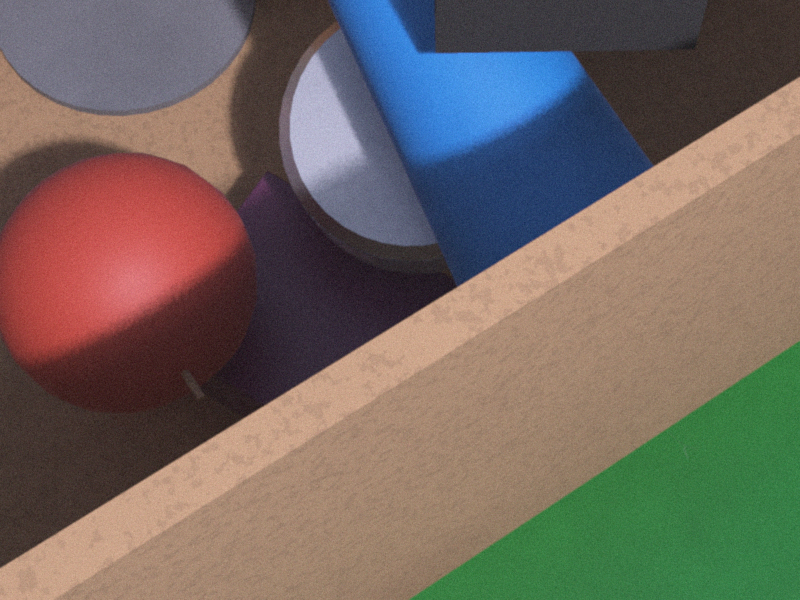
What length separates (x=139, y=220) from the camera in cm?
42.1

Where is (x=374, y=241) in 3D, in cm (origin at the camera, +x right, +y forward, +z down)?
(-0.8, 46.7, -1.8)

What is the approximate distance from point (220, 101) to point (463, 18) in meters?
0.190

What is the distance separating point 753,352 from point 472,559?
0.372 feet

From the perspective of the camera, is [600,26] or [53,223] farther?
[53,223]

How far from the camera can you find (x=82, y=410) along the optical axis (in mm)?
512

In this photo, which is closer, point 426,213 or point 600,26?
point 600,26

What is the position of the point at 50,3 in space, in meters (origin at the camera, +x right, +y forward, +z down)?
(-0.131, 0.568, -0.111)

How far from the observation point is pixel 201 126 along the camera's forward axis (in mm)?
553

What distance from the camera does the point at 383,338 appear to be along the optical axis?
290 mm

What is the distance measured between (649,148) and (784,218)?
19.3 centimetres

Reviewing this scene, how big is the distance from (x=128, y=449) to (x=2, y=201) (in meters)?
0.105

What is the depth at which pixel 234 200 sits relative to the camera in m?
0.542

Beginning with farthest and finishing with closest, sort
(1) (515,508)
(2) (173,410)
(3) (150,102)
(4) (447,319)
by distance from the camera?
1. (3) (150,102)
2. (2) (173,410)
3. (1) (515,508)
4. (4) (447,319)

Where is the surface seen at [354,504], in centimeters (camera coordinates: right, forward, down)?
(-1.0, 34.4, 4.6)

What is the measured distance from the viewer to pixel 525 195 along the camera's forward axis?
403mm

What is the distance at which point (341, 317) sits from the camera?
49.3 cm

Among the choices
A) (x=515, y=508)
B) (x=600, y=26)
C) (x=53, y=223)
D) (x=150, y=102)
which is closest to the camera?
(x=600, y=26)

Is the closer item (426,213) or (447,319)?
(447,319)

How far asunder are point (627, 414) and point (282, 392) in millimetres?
110

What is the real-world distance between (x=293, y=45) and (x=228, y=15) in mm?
27

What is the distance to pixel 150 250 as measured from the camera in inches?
16.49

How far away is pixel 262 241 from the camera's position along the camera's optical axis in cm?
50.4
